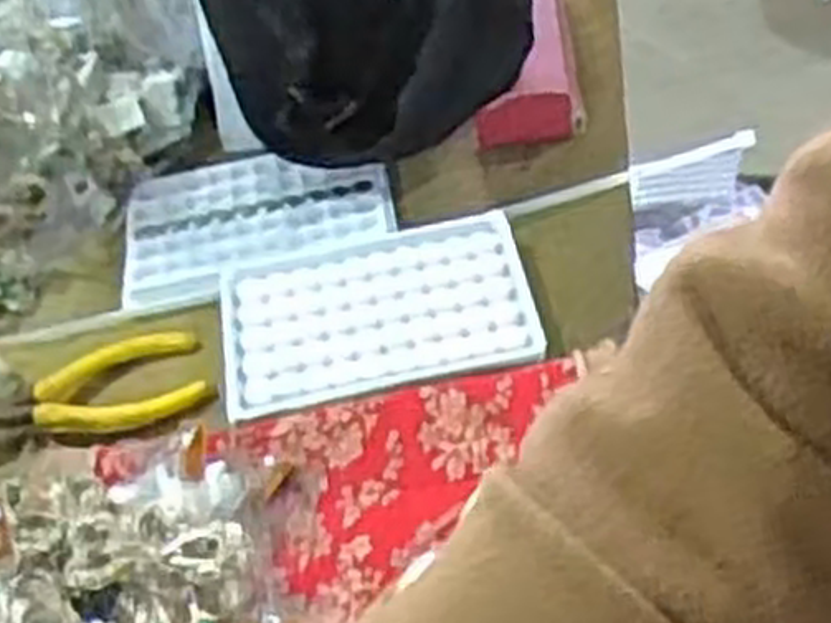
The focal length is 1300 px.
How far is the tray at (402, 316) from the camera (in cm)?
55.7
